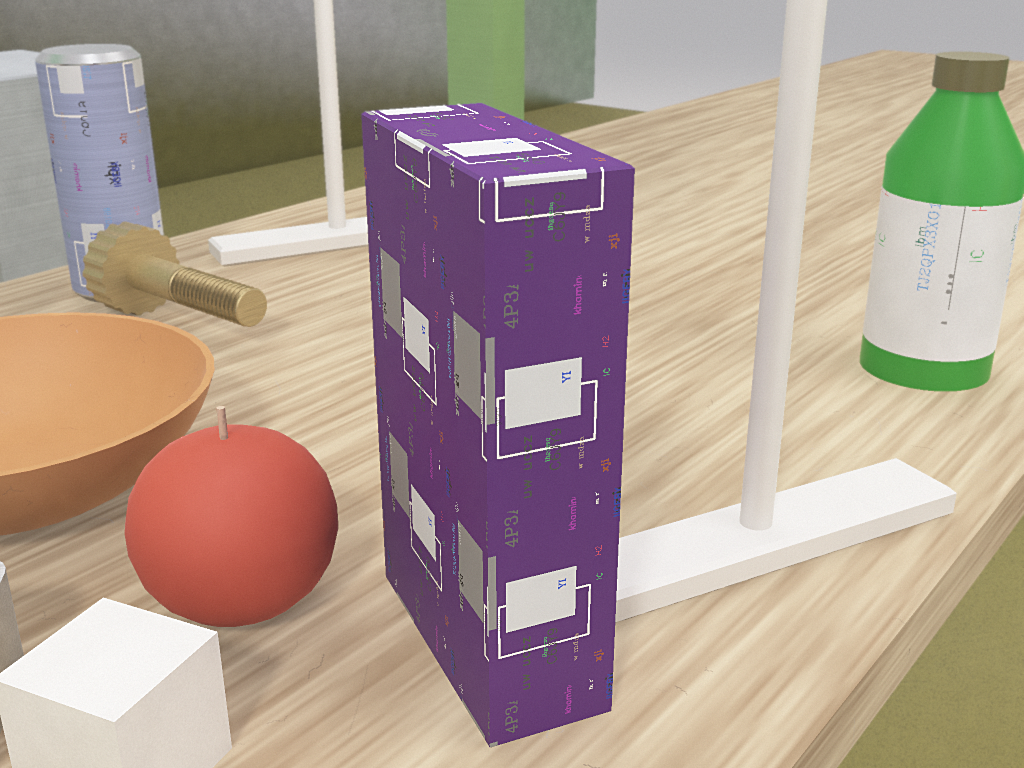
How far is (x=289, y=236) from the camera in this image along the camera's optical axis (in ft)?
2.333

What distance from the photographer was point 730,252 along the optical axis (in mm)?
720

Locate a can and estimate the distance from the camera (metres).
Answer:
[97, 144], 0.594 metres

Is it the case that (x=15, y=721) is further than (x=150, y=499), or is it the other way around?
(x=150, y=499)

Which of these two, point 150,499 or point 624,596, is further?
point 624,596

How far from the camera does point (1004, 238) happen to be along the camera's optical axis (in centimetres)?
49.6

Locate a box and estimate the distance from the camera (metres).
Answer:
(501, 402), 0.264 metres

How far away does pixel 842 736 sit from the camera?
33.3 centimetres

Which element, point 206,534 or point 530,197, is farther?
point 206,534

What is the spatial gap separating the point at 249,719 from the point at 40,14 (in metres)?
3.743

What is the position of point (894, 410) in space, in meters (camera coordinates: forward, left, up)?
(0.501, -0.169, -0.012)

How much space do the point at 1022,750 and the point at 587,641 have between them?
1305mm

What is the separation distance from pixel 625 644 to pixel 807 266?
0.406 metres

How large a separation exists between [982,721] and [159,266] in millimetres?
1258

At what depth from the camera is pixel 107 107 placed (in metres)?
0.590

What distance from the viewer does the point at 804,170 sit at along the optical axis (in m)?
0.336

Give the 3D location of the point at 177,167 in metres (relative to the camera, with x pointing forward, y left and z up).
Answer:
(4.063, 1.198, 0.776)

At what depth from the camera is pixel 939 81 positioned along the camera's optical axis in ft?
1.606

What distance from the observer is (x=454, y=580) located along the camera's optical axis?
0.308 meters
